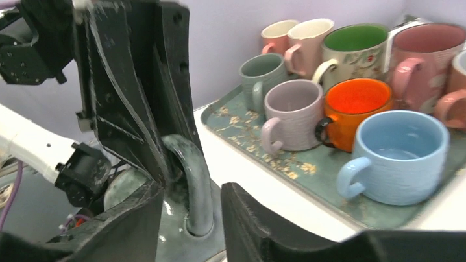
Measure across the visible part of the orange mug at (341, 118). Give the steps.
True size ≈ 12.2 cm
Endpoints: (320, 141), (378, 80)
Size in pixels = √((378 - 320)² + (141 - 80)²) = 84 px
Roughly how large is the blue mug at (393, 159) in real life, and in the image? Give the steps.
True size ≈ 12.3 cm
Endpoints: (387, 204), (400, 110)
Size in pixels = √((400 - 387)² + (204 - 110)²) = 95 px
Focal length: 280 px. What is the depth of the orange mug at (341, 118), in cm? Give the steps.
Depth = focal length × true size / size in pixels = 280 × 12.2 / 84 = 40.7 cm
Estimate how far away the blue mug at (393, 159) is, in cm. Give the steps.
Depth = focal length × true size / size in pixels = 280 × 12.3 / 95 = 36.3 cm
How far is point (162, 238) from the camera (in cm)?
17.7
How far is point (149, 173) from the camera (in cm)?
19.5
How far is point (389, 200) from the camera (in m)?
0.361
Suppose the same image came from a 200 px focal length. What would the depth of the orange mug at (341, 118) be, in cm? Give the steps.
Depth = focal length × true size / size in pixels = 200 × 12.2 / 84 = 29.0 cm
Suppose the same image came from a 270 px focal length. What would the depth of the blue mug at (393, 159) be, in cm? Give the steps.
Depth = focal length × true size / size in pixels = 270 × 12.3 / 95 = 35.0 cm
